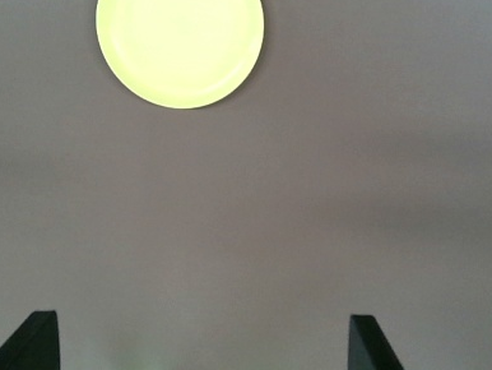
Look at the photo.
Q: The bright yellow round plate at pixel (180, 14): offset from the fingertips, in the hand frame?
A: left by 5.4 cm; up by 16.2 cm; forward by 41.2 cm
